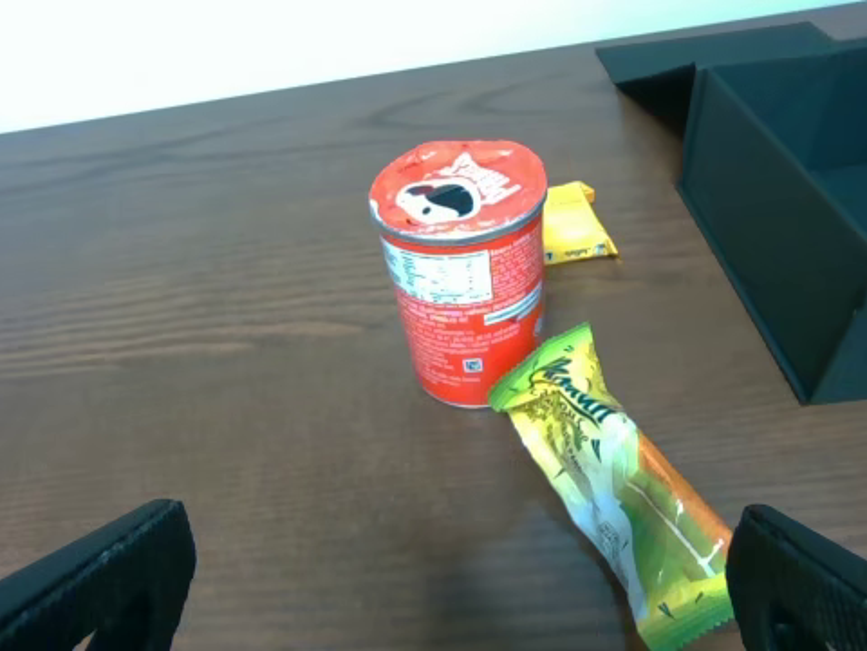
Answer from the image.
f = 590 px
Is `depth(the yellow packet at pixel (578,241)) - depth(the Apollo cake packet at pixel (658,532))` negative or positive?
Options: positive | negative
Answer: positive
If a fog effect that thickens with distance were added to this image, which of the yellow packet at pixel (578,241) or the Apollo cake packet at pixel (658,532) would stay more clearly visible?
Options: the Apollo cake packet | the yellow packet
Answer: the Apollo cake packet
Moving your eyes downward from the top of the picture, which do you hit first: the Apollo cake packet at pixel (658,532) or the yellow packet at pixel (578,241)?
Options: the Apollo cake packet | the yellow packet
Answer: the yellow packet
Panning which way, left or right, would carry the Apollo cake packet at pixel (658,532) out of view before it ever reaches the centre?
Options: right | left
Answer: left
